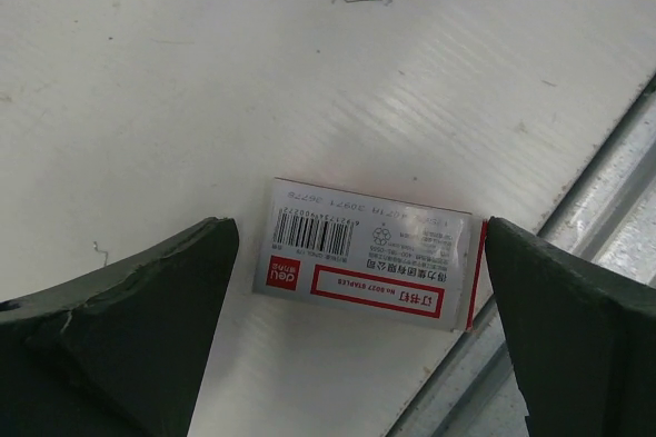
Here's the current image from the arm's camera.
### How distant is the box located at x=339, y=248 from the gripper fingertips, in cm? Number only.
1.1

